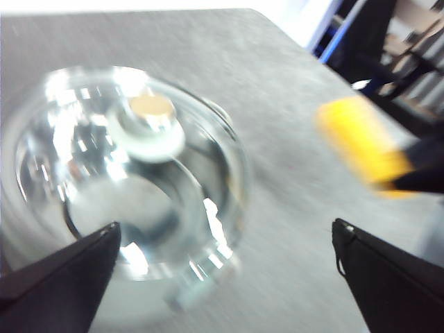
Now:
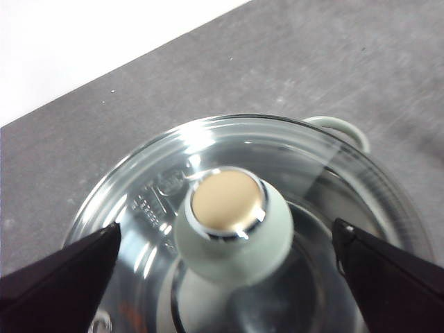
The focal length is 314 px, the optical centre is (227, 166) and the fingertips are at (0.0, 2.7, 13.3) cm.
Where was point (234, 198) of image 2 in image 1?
[155, 107]
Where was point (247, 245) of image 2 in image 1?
[154, 136]
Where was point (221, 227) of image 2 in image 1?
[145, 118]
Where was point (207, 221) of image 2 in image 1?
[137, 112]
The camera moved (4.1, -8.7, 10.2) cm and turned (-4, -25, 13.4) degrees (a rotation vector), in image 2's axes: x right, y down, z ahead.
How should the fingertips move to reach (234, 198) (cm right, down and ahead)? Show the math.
Same point in image 1: (155, 107)
Lens distortion: small
With the camera's turn undone = (155, 107) rotated by (4, 25, -13.4) degrees = (278, 87)
Shift in y = 87 - 198 = -111 px
Pixels from centre = 87 - 166 = -79 px
Depth = (focal length × move down - pixels from centre × move ahead) / shift = (314 × (-8.7) - (-79) × 10.2) / (-111) = (-2731.8 - (-805.8)) / (-111) = -1926 / (-111) = 17.4 cm
Right of the camera = (x - centre x) × depth / focal length = (234 - 227) × 17.4 / 314 = 0.4 cm
Down from the camera = (y - centre y) × depth / focal length = (198 - 166) × 17.4 / 314 = 1.8 cm
From the fingertips = (right, down, depth) - fingertips = (0.4, 1.8, 17.4) - (0.0, 2.7, 13.3) = (0.4, -0.9, 4.1) cm
Between the fingers? no
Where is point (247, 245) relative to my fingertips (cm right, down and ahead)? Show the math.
Same point in image 1: (154, 136)
Lens distortion: small
With the camera's turn undone = (154, 136) rotated by (4, 25, -13.4) degrees = (284, 116)
Shift in y = 116 - 245 = -129 px
Pixels from centre = 116 - 166 = -50 px
Depth = (focal length × move down - pixels from centre × move ahead) / shift = (314 × (-8.7) - (-50) × 10.2) / (-129) = (-2731.8 - (-510)) / (-129) = -2221.8 / (-129) = 17.2 cm
Right of the camera = (x - centre x) × depth / focal length = (247 - 227) × 17.2 / 314 = 1.1 cm
Down from the camera = (y - centre y) × depth / focal length = (245 - 166) × 17.2 / 314 = 4.3 cm
From the fingertips = (right, down, depth) - fingertips = (1.1, 4.3, 17.2) - (0.0, 2.7, 13.3) = (1.1, 1.6, 3.9) cm
Between the fingers? no
